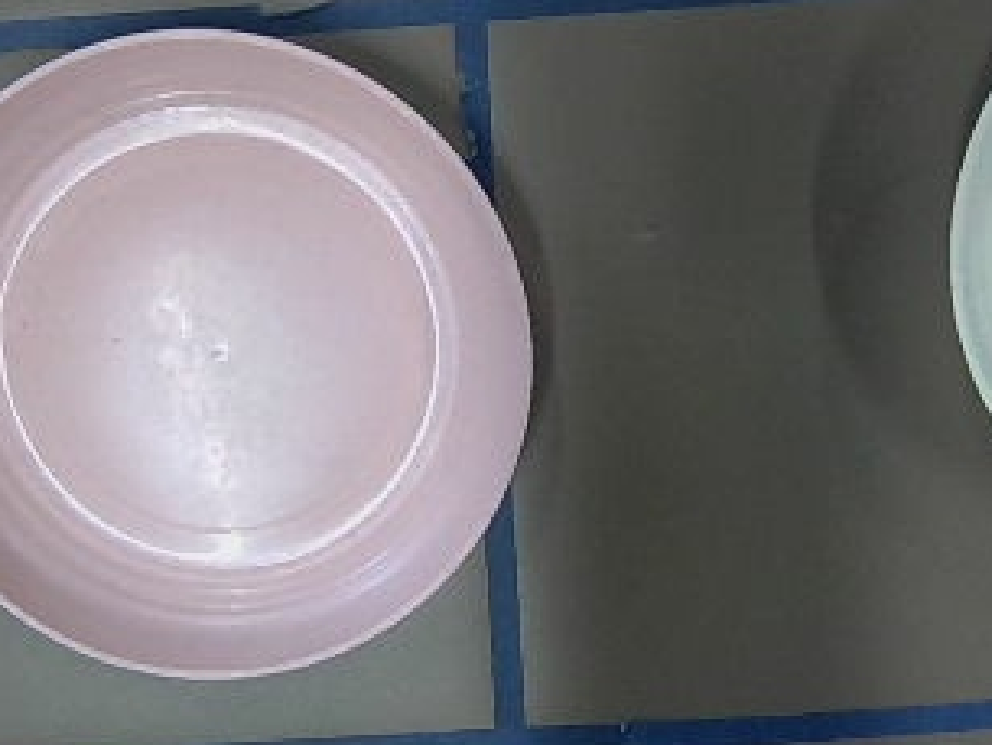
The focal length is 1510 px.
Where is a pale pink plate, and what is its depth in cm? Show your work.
Position in the image: (203, 346)
Edge pixels: (203, 30), (203, 675)
Size in the image = 675 - 30 = 645 px
Real size: about 20.4 cm
Distance = focal length * real size / size in the image = 1510 * 20.4 / 645 = 47.8 cm
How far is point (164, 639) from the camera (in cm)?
48.9
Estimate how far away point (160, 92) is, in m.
0.467
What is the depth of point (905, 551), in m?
0.492
